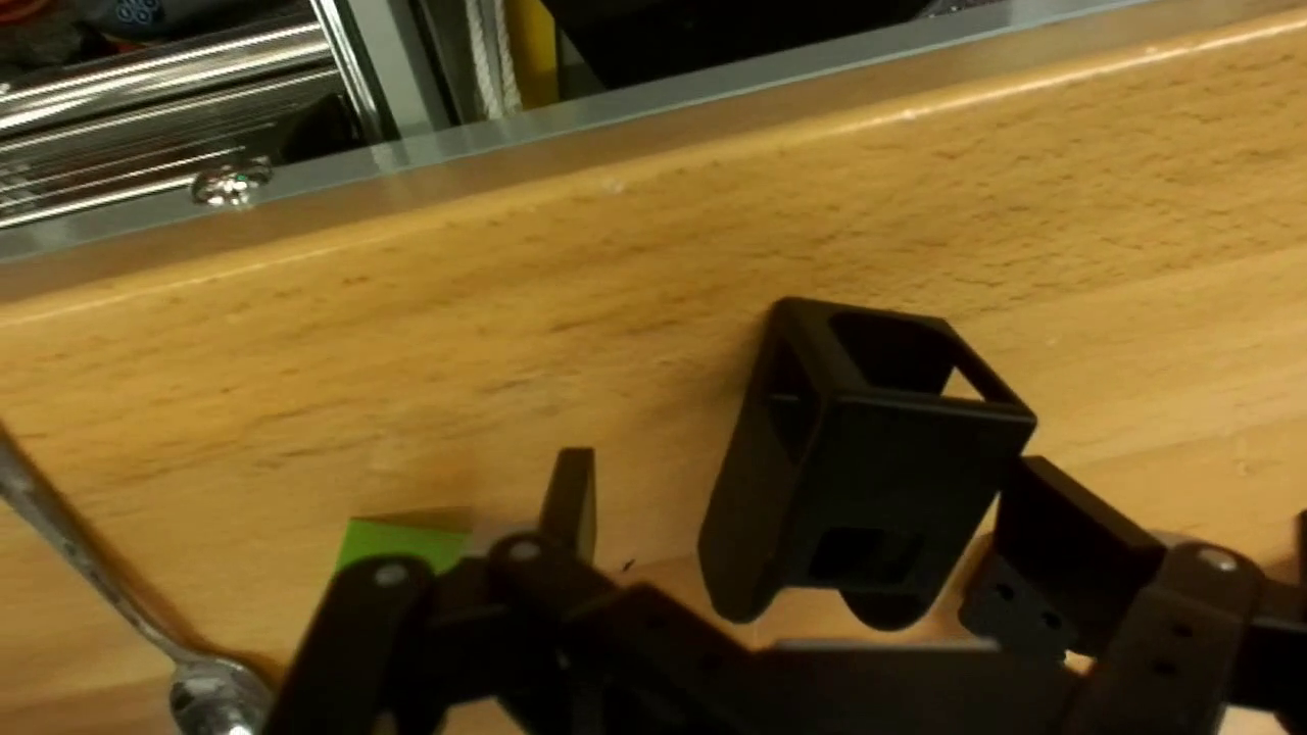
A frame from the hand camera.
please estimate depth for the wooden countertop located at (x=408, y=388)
Approximately 17.6 cm.
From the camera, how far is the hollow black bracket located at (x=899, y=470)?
Approximately 14.9 cm.
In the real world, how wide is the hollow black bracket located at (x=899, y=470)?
Approximately 5.7 cm.
